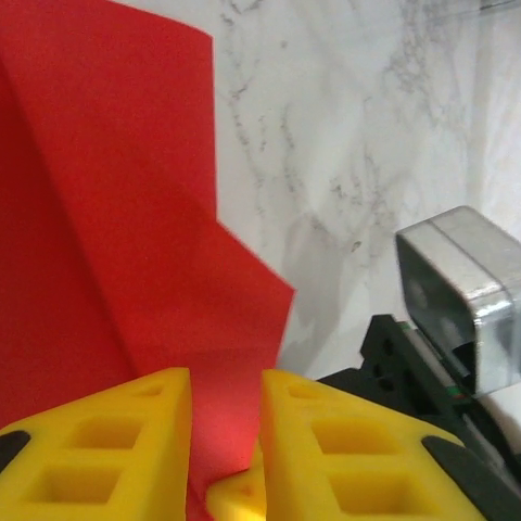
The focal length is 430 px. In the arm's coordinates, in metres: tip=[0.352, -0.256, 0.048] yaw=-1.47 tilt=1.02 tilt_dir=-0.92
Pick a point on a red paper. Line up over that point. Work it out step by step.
Red paper: pixel (111, 80)
Spot straight below the gripper: (128, 363)
Offset right in the picture ≈ -0.006 m
Offset up in the picture ≈ 0.073 m
Picture right, in the arm's axes = (cos(yaw), sin(yaw)) = (cos(-1.47), sin(-1.47)) = (0.101, -0.995)
Picture up, in the arm's axes = (-sin(yaw), cos(yaw)) = (0.995, 0.101)
Move = offset right × picture right + offset up × picture up = -0.006 × (0.101, -0.995) + 0.073 × (0.995, 0.101) = (0.072, 0.013) m
New position = tip + move = (0.352, -0.256) + (0.072, 0.013) = (0.424, -0.243) m
Length of the move = √(0.072² + 0.013²) = 0.073 m
Lined up before moving (within 0.02 m)? 0.073 ≥ 0.02, so no
